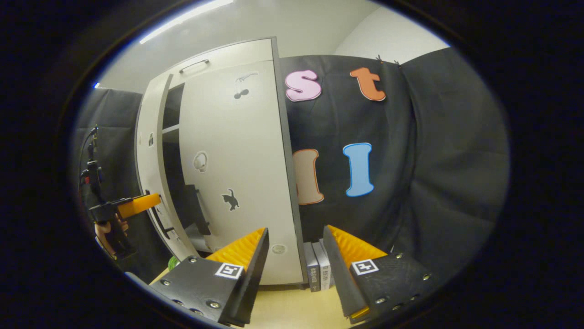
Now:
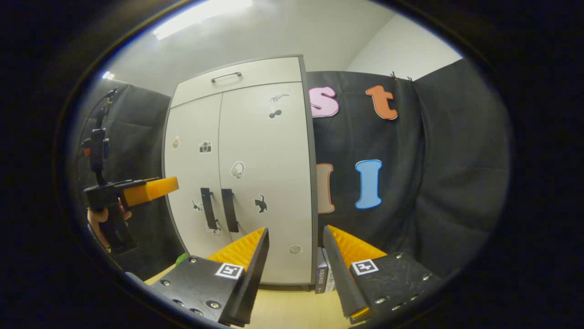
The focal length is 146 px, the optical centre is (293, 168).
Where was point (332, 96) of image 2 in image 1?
[314, 78]
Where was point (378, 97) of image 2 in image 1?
[363, 79]
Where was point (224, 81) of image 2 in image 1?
[192, 70]
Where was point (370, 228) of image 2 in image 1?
[364, 217]
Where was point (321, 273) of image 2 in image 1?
[312, 272]
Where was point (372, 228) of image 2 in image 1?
[366, 216]
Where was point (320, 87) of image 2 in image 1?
[300, 71]
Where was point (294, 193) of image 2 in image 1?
[268, 184]
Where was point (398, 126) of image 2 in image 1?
[387, 108]
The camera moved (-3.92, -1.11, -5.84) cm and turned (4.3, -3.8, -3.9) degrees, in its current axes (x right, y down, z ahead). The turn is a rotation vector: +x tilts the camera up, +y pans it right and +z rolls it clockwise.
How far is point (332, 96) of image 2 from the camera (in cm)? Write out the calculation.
Same point in image 1: (314, 78)
Lens distortion: too large to triangulate
Depth ≈ 75.2 cm
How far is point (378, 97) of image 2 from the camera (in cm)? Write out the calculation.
Same point in image 1: (363, 79)
Lens distortion: too large to triangulate
Depth ≈ 68.2 cm
